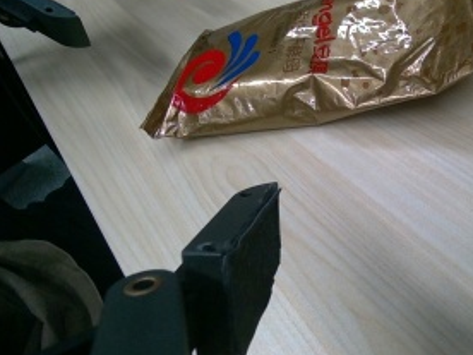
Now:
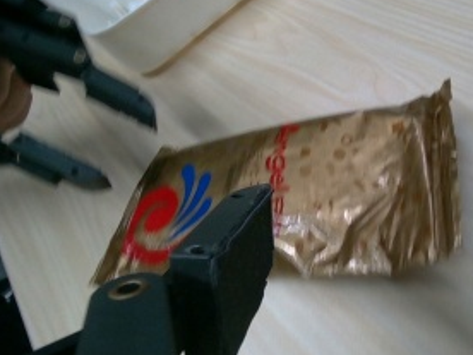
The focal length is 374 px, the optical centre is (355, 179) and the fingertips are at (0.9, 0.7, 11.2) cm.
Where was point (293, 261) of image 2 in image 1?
[339, 97]
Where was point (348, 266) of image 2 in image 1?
[391, 97]
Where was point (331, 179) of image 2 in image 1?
[376, 28]
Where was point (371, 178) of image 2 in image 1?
[415, 25]
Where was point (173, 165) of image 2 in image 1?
[218, 36]
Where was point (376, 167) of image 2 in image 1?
[420, 16]
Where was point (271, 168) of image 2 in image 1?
[317, 24]
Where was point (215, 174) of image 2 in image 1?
[261, 34]
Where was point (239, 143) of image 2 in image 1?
[282, 10]
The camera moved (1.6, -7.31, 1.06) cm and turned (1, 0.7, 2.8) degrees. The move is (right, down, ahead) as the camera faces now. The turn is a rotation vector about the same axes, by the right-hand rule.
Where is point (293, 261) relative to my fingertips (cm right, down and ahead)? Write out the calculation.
In image 1: (339, 97)
Lens distortion: small
Corrected for the turn = (339, 97) rotated by (-1, -0.7, -2.8) degrees = (331, 105)
Disparity in y = 105 - 261 = -156 px
Pixels from centre = 105 - 179 = -74 px
Depth = (focal length * move down - pixels from centre * move ahead) / disparity = (374 * (-7.31) - (-74) * 1.06) / (-156) = (-2733.94 - (-78.44)) / (-156) = -2655.5 / (-156) = 17.0 cm
Right of the camera = (x - centre x) * depth / focal length = (293 - 355) * 17.0 / 374 = -2.8 cm
Down from the camera = (y - centre y) * depth / focal length = (261 - 179) * 17.0 / 374 = 3.7 cm
From the fingertips = (right, down, depth) - fingertips = (-2.8, 3.7, 17.0) - (0.9, 0.7, 11.2) = (-3.7, 3.0, 5.8) cm
If I closed now, would that point be between the fingertips? no
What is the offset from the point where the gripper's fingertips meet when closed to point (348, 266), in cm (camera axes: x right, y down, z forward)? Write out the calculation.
In image 1: (391, 97)
Lens distortion: small
Corrected for the turn = (391, 97) rotated by (-1, -0.7, -2.8) degrees = (382, 102)
Disparity in y = 102 - 266 = -164 px
Pixels from centre = 102 - 179 = -77 px
Depth = (focal length * move down - pixels from centre * move ahead) / disparity = (374 * (-7.31) - (-77) * 1.06) / (-164) = (-2733.94 - (-81.62)) / (-164) = -2652.32 / (-164) = 16.2 cm
Right of the camera = (x - centre x) * depth / focal length = (348 - 355) * 16.2 / 374 = -0.3 cm
Down from the camera = (y - centre y) * depth / focal length = (266 - 179) * 16.2 / 374 = 3.8 cm
From the fingertips = (right, down, depth) - fingertips = (-0.3, 3.8, 16.2) - (0.9, 0.7, 11.2) = (-1.2, 3.1, 5.0) cm
If I closed now, would that point be between the fingertips? no
